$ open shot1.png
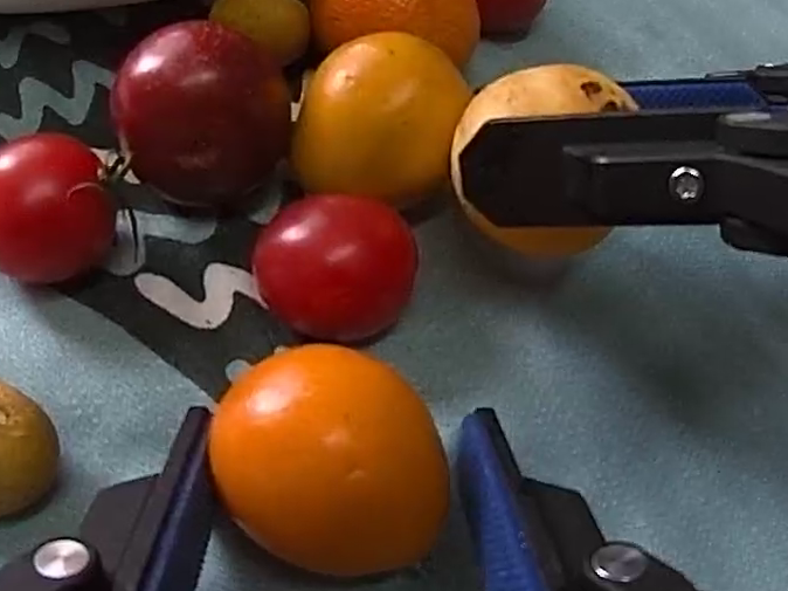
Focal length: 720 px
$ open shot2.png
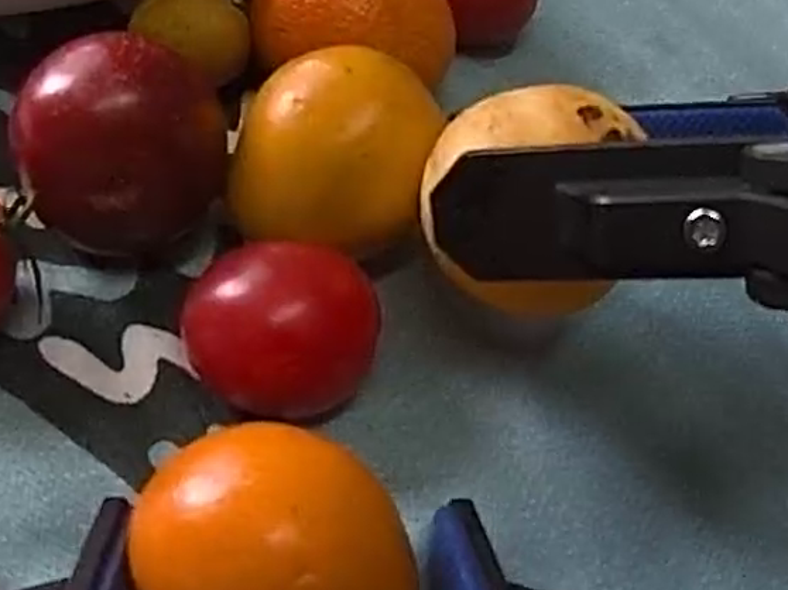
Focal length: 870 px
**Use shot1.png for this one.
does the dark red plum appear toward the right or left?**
left

